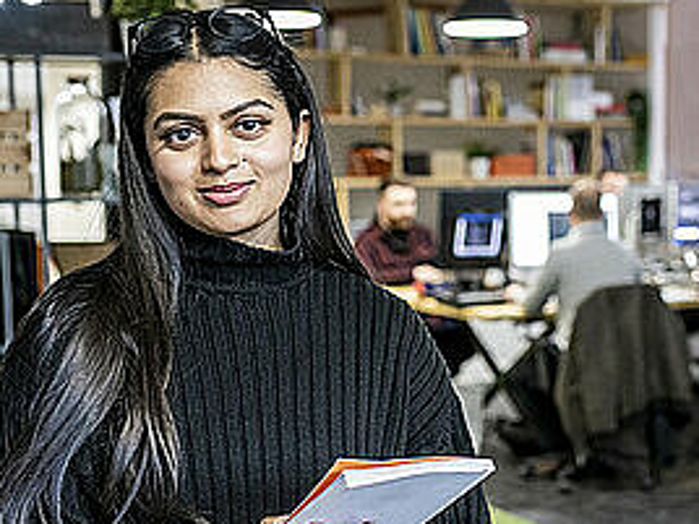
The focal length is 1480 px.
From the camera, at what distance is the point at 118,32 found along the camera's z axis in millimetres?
4646

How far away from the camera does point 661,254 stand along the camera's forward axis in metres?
8.63

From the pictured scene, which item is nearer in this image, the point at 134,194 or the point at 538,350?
the point at 134,194

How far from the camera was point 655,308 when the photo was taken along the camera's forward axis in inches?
244

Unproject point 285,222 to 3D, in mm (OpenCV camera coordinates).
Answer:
(-66, -41, 1569)

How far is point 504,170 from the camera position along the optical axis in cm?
990

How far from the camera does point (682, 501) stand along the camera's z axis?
6125 millimetres

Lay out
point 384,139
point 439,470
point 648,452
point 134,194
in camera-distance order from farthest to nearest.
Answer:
point 384,139, point 648,452, point 134,194, point 439,470

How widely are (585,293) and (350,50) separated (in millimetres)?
3392

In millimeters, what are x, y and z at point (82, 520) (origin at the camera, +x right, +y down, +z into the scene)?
(-256, 249, 1453)

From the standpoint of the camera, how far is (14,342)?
1.48 m

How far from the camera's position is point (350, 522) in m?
1.32

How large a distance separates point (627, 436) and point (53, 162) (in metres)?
2.76

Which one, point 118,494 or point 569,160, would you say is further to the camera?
point 569,160

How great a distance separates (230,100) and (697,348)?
7.37m

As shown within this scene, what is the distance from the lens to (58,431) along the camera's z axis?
1426 millimetres

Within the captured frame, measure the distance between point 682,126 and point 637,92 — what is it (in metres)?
0.73

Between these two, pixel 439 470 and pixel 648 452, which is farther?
pixel 648 452

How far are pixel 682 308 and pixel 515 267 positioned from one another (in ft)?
3.20

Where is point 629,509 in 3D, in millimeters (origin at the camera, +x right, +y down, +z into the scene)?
(1162, 1030, 6037)

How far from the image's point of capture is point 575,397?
629cm

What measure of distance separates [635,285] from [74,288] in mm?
4912

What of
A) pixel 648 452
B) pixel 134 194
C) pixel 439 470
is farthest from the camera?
pixel 648 452
